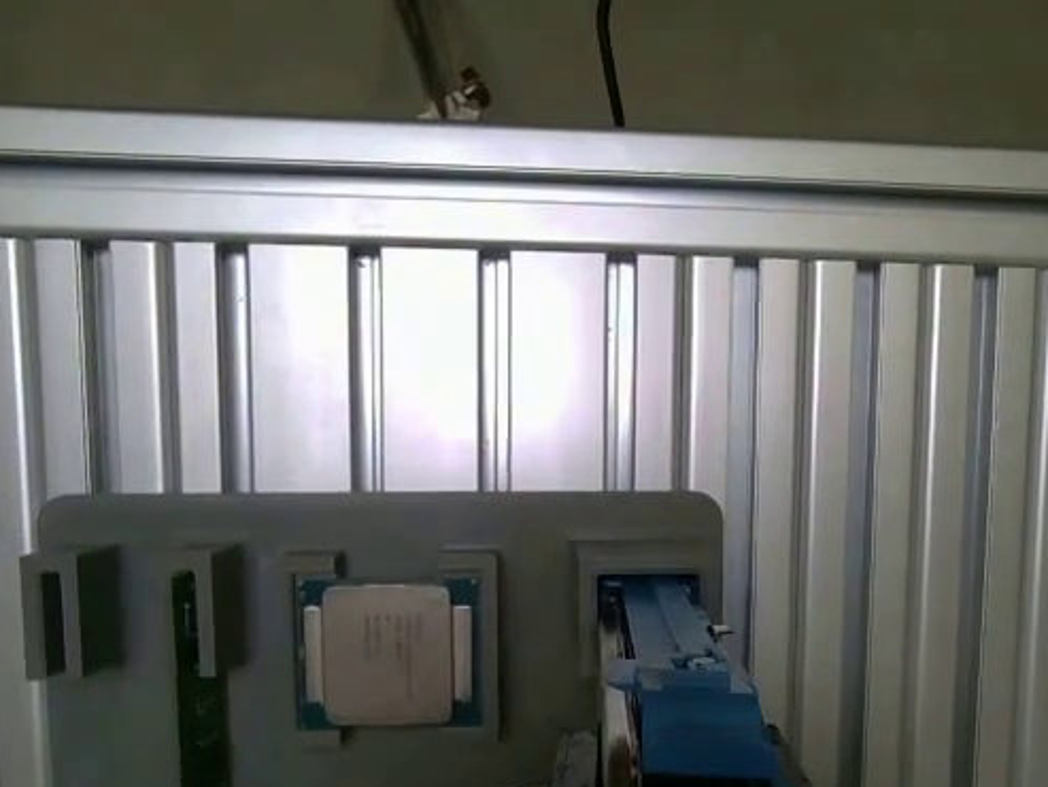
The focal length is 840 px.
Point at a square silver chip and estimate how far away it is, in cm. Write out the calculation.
Pixel: (387, 632)
Edges: (386, 585), (386, 726)
Apparent span = 726 - 585 = 141 px
Physical span ≈ 4.2 cm
Depth = focal length × physical span / apparent span = 840 × 4.2 / 141 = 25.0 cm
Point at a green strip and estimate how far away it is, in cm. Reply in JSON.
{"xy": [205, 713], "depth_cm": 24.6}
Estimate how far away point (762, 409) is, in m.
0.269
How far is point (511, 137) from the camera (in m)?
0.253
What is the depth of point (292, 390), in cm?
25.6
